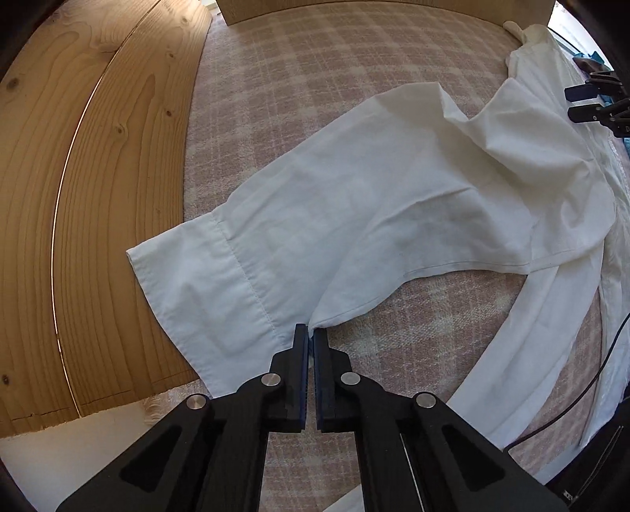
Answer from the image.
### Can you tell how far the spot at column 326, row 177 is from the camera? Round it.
5 in

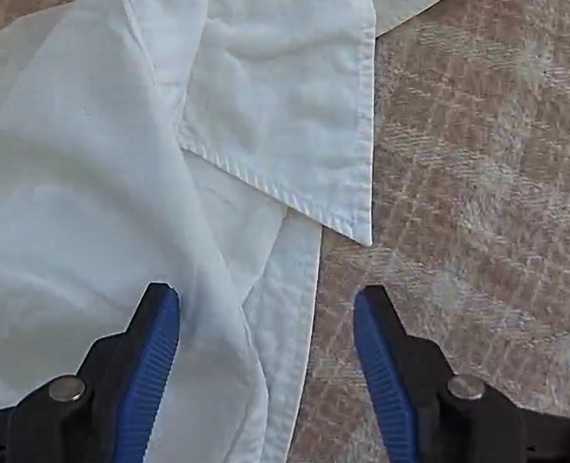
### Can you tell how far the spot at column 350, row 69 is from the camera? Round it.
7 in

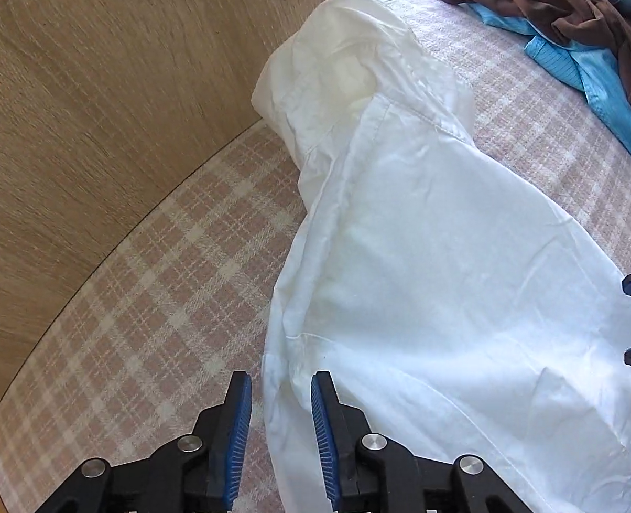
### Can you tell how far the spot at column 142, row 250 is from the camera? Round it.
9 in

